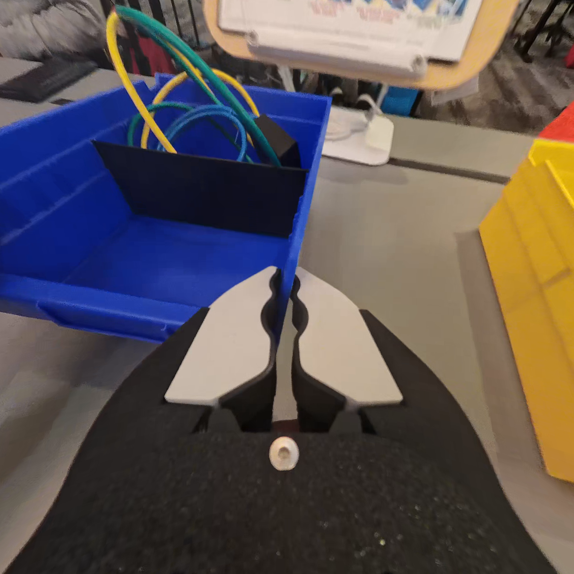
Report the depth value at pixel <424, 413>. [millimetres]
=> 61 mm.
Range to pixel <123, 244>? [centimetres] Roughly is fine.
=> It's about 24 cm away.
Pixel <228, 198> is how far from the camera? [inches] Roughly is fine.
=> The depth is 9 in.
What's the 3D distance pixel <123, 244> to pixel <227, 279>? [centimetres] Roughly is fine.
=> About 12 cm.
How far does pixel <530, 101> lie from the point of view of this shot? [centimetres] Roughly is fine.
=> I'd say 215 cm.
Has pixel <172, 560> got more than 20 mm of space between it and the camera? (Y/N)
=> Y
